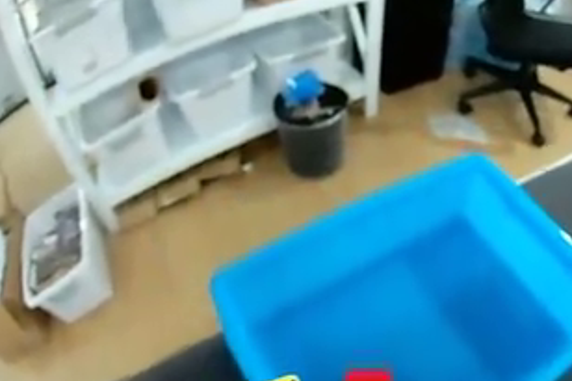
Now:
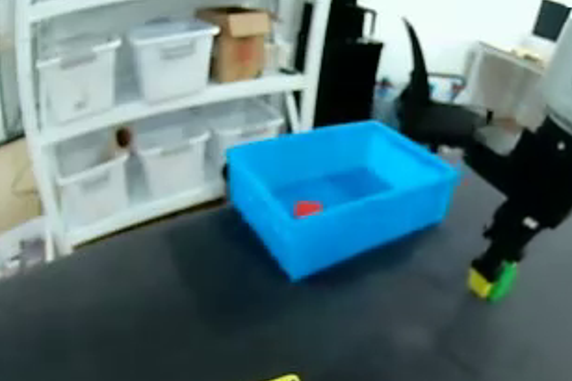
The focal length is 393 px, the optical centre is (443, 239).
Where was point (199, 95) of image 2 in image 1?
[237, 24]
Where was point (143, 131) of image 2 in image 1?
[178, 68]
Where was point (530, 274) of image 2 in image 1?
out of view
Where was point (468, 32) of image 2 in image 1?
out of view
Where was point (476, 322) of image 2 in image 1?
out of view
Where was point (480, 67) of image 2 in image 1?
out of view
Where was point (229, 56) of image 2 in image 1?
out of view
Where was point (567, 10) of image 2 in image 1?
out of view
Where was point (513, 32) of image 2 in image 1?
out of view
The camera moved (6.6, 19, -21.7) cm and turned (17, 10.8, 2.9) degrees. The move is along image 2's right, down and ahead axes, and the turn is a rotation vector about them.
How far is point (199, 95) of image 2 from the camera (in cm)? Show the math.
Match in image 1: (237, 24)
Lens distortion: too large to triangulate
Estimated depth ≈ 109.1 cm
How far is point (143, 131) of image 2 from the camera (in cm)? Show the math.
Match in image 1: (178, 68)
Lens distortion: too large to triangulate
Estimated depth ≈ 110.4 cm
